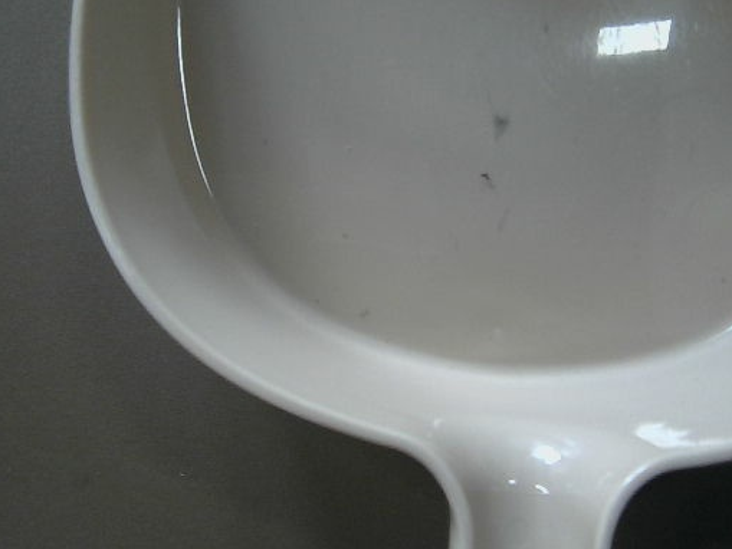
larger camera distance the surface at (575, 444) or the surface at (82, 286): The surface at (82, 286)
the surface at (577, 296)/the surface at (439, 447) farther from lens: The surface at (577, 296)
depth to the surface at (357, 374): 18 cm
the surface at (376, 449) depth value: 19 cm
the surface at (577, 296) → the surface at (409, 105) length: 8 cm
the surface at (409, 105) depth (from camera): 20 cm
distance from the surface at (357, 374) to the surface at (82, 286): 9 cm
